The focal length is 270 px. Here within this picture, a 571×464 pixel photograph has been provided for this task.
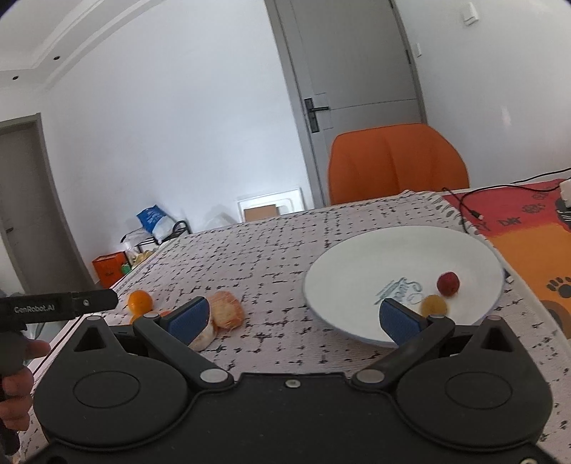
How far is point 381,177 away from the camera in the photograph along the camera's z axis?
809 millimetres

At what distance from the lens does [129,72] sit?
1.566 meters

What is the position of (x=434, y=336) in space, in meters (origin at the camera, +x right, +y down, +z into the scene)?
(0.044, 0.031, 0.071)

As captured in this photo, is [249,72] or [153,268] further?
[249,72]

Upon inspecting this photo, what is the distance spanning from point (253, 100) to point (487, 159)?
57.26 inches

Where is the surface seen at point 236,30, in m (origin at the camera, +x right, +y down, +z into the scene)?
(-0.396, -1.434, 1.420)

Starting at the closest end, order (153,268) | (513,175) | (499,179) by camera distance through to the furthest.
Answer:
(153,268)
(513,175)
(499,179)

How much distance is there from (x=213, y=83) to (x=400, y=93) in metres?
1.285

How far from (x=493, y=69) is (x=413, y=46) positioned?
877mm

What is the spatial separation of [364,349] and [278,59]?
1815 millimetres

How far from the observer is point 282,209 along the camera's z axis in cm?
187.6

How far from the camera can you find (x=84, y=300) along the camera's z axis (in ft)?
0.565

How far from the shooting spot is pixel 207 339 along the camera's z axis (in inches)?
10.28

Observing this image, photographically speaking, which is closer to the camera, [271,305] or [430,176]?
[271,305]

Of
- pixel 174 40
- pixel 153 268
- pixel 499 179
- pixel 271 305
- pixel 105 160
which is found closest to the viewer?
pixel 271 305

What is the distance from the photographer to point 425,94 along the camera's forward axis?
1.405m

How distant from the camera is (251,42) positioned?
145.5 cm

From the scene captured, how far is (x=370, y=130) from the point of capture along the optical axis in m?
0.843

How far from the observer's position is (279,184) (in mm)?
1833

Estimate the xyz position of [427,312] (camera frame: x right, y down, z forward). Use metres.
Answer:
(0.116, 0.066, 0.204)

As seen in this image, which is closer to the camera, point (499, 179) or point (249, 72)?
point (499, 179)

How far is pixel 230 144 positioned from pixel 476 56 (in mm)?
1594

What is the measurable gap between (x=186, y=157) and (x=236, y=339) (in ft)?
6.133
